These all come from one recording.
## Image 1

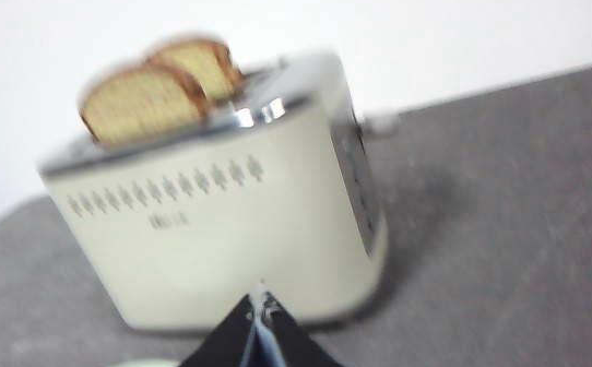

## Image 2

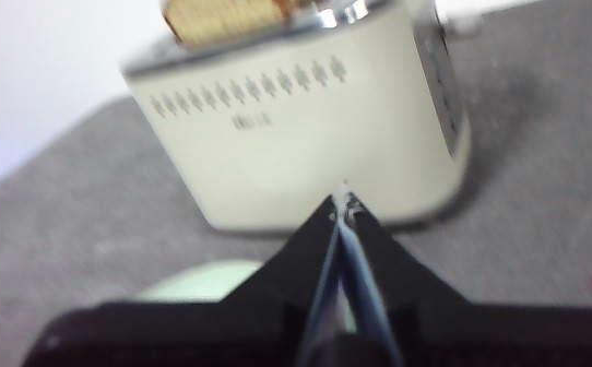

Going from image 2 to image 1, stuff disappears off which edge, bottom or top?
bottom
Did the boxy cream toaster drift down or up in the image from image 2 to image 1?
down
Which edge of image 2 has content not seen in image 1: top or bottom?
bottom
